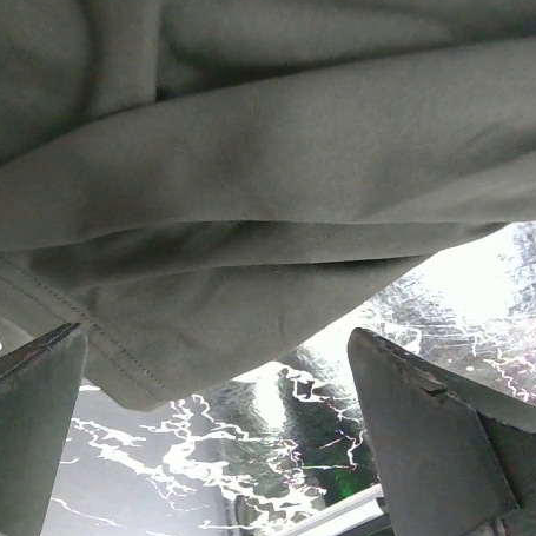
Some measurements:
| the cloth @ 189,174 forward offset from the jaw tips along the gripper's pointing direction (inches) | 1.0 |
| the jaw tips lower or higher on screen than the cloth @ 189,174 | lower |
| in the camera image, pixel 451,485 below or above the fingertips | below |
